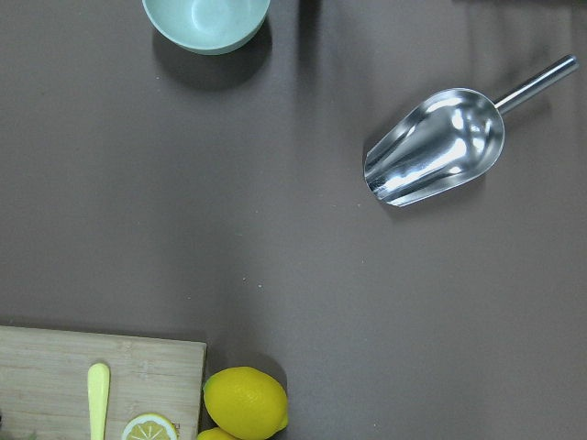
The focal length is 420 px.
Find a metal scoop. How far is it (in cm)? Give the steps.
Position in the image: (447, 142)
Edges: (456, 88), (492, 164)
Size in pixels = sqrt((492 - 456)^2 + (164 - 88)^2) = 84 px
Physical size ≈ 8.8 cm
Distance = focal length * physical size / size in pixels = 420 * 8.8 / 84 = 44.0 cm
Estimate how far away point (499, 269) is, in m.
0.474
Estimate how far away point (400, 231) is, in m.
0.475
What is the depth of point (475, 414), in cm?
46.7
